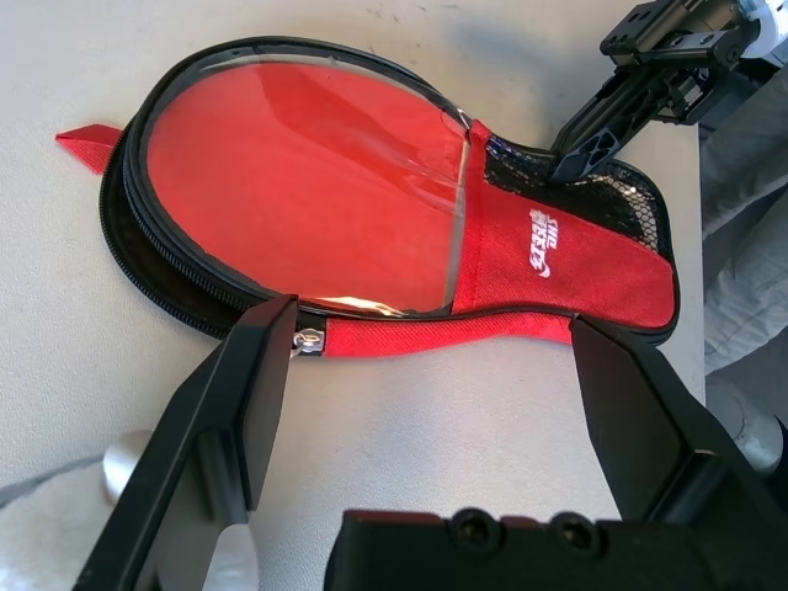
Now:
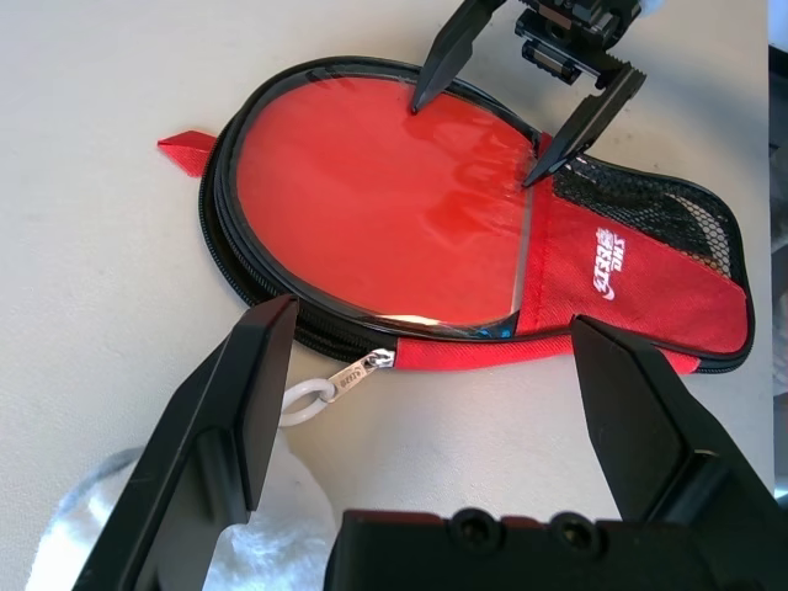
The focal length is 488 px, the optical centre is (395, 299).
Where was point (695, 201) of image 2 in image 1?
[624, 180]
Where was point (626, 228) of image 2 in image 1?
[556, 210]
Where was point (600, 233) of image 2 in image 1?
[533, 213]
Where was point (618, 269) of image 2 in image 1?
[553, 246]
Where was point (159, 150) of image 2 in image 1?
[58, 145]
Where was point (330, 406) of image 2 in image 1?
hidden
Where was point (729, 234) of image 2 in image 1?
[656, 211]
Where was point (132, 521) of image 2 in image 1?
on the gripper
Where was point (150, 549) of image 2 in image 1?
on the gripper
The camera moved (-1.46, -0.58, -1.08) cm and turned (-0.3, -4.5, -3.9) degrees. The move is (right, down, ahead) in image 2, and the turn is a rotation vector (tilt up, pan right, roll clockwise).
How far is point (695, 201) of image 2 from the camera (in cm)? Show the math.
Same point in image 1: (624, 180)
Lens distortion: small
With the camera's turn undone = (624, 180) rotated by (0.3, 4.5, 3.9) degrees = (681, 190)
Shift in x = 681 - 695 = -14 px
Pixels from centre = 681 - 395 = 286 px
Depth = (focal length × move right - pixels from centre × move ahead) / shift = (488 × (-1.46) - 286 × (-1.08)) / (-14) = (-712.48 - (-308.88)) / (-14) = -403.6 / (-14) = 28.8 cm
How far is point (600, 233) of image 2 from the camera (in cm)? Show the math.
Same point in image 1: (533, 213)
Lens distortion: small
With the camera's turn undone = (533, 213) rotated by (0.3, 4.5, 3.9) degrees = (581, 219)
Shift in x = 581 - 600 = -19 px
Pixels from centre = 581 - 395 = 186 px
Depth = (focal length × move right - pixels from centre × move ahead) / shift = (488 × (-1.46) - 186 × (-1.08)) / (-19) = (-712.48 - (-200.88)) / (-19) = -511.6 / (-19) = 26.9 cm
